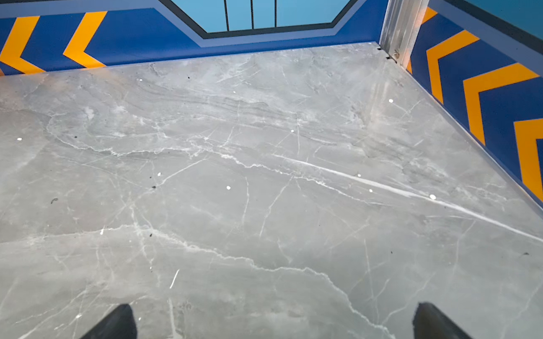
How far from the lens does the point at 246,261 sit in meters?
0.199

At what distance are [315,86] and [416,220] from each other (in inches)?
7.52

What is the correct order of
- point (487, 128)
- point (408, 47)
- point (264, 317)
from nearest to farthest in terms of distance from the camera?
1. point (264, 317)
2. point (487, 128)
3. point (408, 47)

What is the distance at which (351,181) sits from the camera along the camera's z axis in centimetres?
24.4

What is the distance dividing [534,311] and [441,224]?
67 millimetres

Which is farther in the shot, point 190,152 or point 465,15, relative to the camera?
point 465,15

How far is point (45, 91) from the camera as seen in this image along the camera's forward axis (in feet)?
1.108

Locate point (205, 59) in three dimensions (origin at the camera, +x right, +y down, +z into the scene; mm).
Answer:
(-93, -145, 389)

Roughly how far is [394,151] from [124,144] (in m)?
0.262

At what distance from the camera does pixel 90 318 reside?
17.5 centimetres

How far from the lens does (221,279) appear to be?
19.1 centimetres

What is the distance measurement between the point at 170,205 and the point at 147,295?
2.57 inches

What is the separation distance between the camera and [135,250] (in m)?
0.204

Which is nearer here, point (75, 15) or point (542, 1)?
point (542, 1)

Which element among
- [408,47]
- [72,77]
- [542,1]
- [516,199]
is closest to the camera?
[516,199]

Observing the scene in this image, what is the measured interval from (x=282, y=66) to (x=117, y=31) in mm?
235

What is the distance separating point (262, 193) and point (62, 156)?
19.2 cm

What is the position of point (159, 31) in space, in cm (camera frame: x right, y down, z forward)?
(-16.0, -18.6, 39.9)

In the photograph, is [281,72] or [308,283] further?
[281,72]

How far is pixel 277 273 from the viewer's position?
19.3cm

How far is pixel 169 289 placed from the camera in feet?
0.611

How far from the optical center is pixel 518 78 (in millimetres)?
287

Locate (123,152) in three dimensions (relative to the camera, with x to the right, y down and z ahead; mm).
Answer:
(-140, -16, 269)
